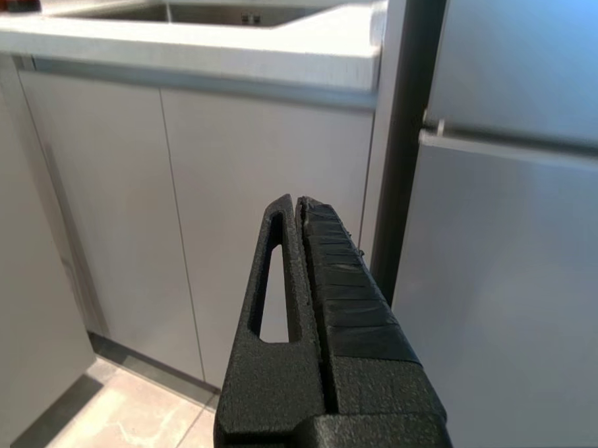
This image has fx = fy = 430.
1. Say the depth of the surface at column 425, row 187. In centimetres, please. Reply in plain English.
I'd estimate 42.3 cm.
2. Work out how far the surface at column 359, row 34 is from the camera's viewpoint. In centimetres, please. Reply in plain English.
The surface at column 359, row 34 sits about 51.2 cm away.
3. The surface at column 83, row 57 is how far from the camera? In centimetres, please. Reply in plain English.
Around 58.2 cm.
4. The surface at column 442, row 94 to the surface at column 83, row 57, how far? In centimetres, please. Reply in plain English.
49.5 cm
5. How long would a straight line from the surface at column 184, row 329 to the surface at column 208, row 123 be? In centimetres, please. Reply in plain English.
About 45.8 cm.
